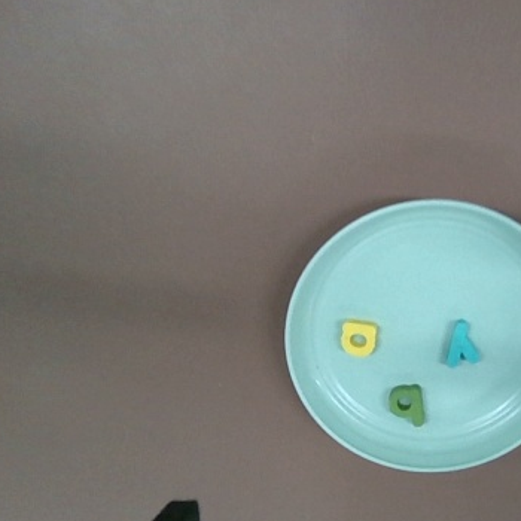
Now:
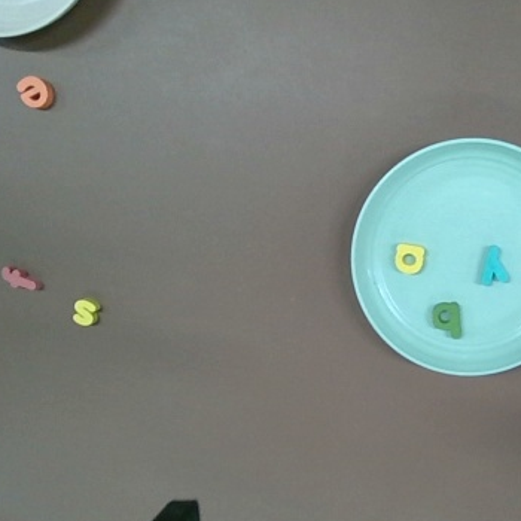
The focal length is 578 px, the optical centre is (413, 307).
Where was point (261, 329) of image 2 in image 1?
[184, 419]
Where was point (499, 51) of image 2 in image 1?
[462, 79]
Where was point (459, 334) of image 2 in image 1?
[422, 420]
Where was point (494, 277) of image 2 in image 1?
[463, 357]
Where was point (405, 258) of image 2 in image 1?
[353, 338]
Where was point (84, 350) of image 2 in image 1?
out of view
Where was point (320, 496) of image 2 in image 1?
out of view
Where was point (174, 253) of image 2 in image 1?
[67, 335]
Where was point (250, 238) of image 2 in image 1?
[161, 316]
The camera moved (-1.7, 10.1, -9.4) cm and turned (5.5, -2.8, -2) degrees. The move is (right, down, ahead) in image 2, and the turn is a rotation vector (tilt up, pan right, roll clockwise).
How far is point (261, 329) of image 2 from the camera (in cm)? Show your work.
In image 1: (184, 419)
Lens distortion: small
Without the rotation = (184, 419) rotated by (-5.5, 2.8, 2) degrees = (207, 468)
Disparity in y = 468 − 329 = 139 px
Pixels from centre = 468 − 307 = 161 px
Depth = (focal length × move down − pixels from centre × move ahead) ÷ disparity = (578 × 10.1 − 161 × (-9.4)) ÷ 139 = (5837.8 − (-1513.4)) ÷ 139 = 7351.2 ÷ 139 = 52.9 cm
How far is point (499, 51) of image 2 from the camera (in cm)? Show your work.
In image 1: (462, 79)
Lens distortion: small
Without the rotation = (462, 79) rotated by (-5.5, 2.8, 2) degrees = (495, 142)
Disparity in y = 142 − 51 = 91 px
Pixels from centre = 142 − 307 = -165 px
Depth = (focal length × move down − pixels from centre × move ahead) ÷ disparity = (578 × 10.1 − (-165) × (-9.4)) ÷ 91 = (5837.8 − 1551) ÷ 91 = 4286.8 ÷ 91 = 47.1 cm
